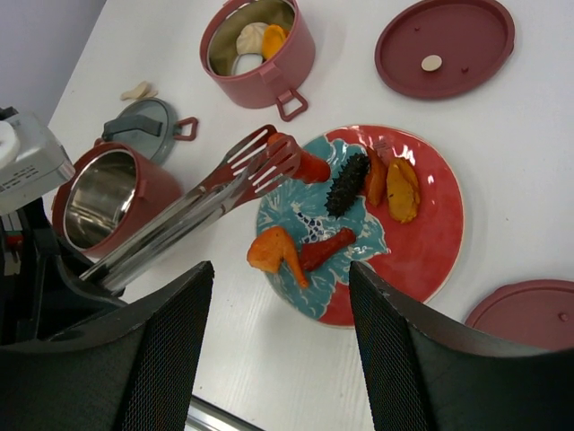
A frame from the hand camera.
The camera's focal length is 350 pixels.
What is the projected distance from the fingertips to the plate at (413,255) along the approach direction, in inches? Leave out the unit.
4.2

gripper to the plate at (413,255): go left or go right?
right

